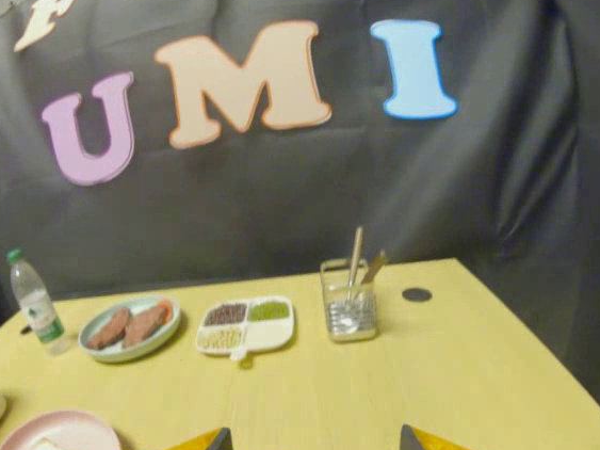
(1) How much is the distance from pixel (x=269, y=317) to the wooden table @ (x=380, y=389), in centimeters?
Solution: The Euclidean distance from pixel (x=269, y=317) to the wooden table @ (x=380, y=389) measures 24.8cm.
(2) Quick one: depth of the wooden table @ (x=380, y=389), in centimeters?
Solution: Seen from the camera, the wooden table @ (x=380, y=389) lies at a depth of 37.2cm.
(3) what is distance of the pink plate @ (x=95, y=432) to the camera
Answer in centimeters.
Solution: Measured from the camera, the pink plate @ (x=95, y=432) is 29.5cm away.
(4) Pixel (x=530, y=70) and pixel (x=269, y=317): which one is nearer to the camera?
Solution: In the depth comparison of pixel (x=530, y=70) and pixel (x=269, y=317), the closer one is pixel (x=269, y=317).
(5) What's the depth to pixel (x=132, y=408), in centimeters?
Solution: Pixel (x=132, y=408) has a depth from the camera of 37.0cm.
